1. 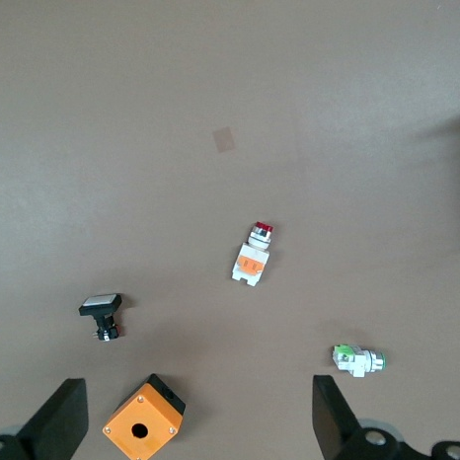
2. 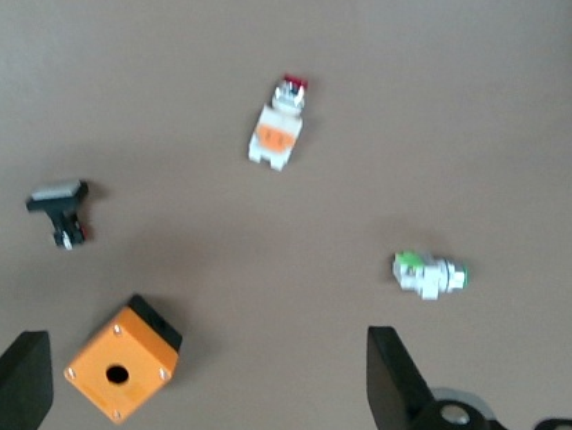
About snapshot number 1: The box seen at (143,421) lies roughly 384 mm from the fingertips.
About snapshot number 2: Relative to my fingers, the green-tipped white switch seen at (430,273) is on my right.
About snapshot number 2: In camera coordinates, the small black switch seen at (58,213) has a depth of 499 mm.
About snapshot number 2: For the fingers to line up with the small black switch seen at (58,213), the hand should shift 165 mm to the left.
